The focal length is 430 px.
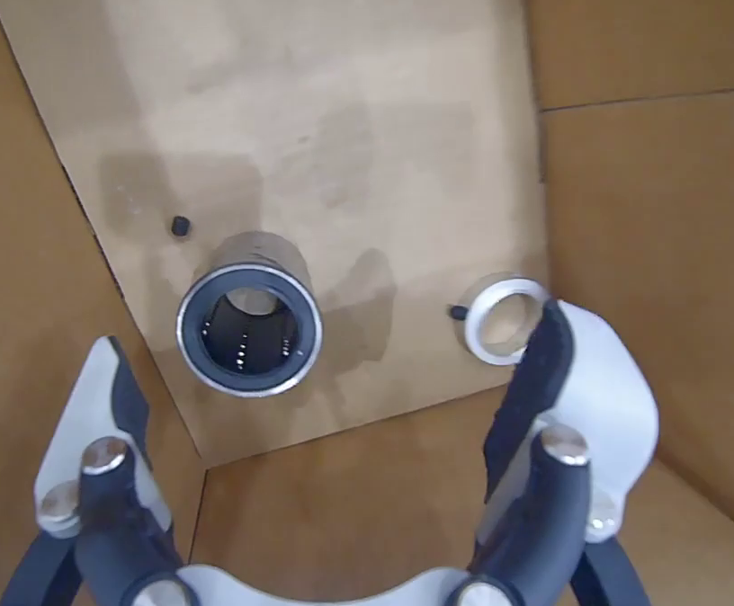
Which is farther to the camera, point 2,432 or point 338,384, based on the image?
point 338,384

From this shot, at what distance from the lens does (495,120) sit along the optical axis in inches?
8.18

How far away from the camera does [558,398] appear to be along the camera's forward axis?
0.079 meters

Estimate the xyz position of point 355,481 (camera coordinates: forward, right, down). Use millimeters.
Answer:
(215, -7, 91)

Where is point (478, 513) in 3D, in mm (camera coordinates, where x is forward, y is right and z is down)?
(184, 47, 92)

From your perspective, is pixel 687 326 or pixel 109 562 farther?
pixel 687 326

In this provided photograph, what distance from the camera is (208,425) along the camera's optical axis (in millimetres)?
232

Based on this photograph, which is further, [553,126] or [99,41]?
[553,126]

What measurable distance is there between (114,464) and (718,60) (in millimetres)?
182

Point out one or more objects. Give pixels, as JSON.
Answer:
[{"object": "linear bearing", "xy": [249, 329]}, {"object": "metal ring", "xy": [500, 316]}]

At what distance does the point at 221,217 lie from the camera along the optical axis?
0.198m

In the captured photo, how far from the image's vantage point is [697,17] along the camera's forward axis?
12.2cm

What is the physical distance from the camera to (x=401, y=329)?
0.234 metres

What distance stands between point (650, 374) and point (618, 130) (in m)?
0.100

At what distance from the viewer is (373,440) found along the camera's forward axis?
0.782 feet

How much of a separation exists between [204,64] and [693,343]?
0.220 metres

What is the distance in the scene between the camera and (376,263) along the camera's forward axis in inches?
8.63

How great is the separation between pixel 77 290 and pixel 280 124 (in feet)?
0.359
